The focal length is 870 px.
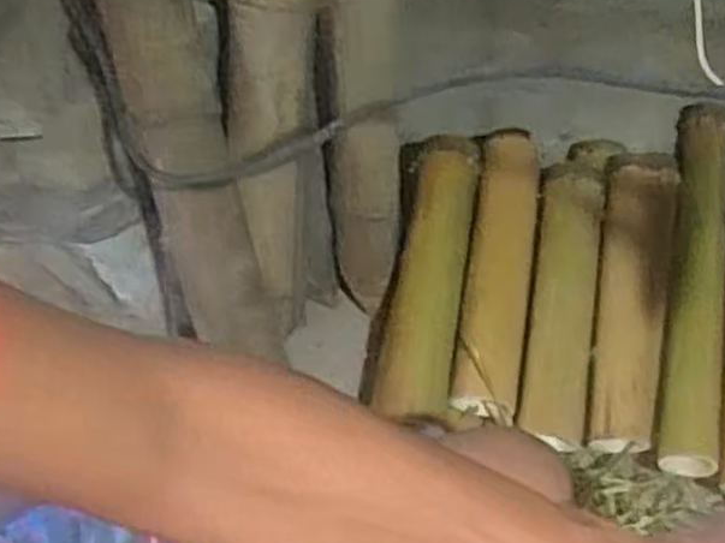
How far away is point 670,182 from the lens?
0.976 meters

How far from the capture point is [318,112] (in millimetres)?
859

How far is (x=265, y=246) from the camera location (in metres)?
0.977

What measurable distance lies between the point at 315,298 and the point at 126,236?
0.718ft

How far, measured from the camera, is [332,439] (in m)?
0.389

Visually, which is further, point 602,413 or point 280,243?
point 280,243

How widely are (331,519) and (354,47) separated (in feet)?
1.721

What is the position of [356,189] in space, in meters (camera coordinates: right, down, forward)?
(-0.003, -0.086, 0.923)

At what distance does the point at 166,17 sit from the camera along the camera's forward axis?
2.447ft

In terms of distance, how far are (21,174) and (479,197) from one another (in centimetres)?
46.4

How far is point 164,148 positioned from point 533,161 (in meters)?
0.409

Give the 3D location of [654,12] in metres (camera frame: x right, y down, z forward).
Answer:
(0.407, -0.364, 1.156)

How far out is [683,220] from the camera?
0.969 m

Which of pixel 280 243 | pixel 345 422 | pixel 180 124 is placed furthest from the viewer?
pixel 280 243

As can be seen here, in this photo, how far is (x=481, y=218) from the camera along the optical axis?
3.318 feet

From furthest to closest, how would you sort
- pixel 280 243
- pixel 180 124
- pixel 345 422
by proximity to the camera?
pixel 280 243, pixel 180 124, pixel 345 422

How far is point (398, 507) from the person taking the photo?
396mm

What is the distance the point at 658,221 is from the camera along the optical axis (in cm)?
97.3

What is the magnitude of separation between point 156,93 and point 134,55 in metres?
0.036

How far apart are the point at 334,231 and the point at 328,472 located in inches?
23.40

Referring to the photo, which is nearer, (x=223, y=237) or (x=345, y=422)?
(x=345, y=422)

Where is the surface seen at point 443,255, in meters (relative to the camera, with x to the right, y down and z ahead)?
(0.092, -0.018, 0.971)
